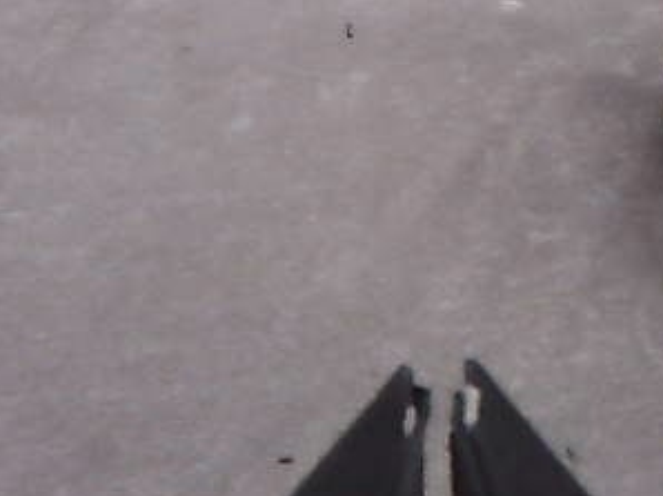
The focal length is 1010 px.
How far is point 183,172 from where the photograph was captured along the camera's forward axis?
0.391 meters

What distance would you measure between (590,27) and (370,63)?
10.1 cm

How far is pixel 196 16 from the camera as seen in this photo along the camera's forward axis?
19.79 inches

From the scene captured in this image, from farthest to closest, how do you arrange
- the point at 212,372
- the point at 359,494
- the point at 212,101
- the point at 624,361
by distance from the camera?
1. the point at 212,101
2. the point at 212,372
3. the point at 624,361
4. the point at 359,494

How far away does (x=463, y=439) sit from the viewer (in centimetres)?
10.5

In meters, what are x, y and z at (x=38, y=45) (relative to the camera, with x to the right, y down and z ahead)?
(-0.141, -0.098, 0.500)

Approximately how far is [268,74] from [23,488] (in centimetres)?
22.0

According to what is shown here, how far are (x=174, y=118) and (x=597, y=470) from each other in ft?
0.790

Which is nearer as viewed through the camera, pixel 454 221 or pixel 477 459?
pixel 477 459

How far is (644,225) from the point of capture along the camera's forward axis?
326mm

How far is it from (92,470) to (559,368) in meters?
0.128

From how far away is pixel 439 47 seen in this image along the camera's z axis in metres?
0.443

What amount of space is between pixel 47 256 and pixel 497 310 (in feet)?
0.517

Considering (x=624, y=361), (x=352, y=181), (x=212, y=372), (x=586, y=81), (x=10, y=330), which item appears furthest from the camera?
(x=586, y=81)

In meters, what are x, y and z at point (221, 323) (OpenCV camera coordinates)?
(-0.033, 0.023, 0.319)

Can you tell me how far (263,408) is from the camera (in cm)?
28.9

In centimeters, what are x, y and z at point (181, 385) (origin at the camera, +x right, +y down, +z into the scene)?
(-4.2, 3.9, 30.2)

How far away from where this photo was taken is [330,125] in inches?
15.85

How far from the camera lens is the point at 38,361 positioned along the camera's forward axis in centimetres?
31.9

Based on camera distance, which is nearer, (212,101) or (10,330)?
(10,330)

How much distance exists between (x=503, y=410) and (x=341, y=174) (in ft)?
0.877

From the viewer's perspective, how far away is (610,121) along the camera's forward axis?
377 mm

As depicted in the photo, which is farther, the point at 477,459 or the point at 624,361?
the point at 624,361
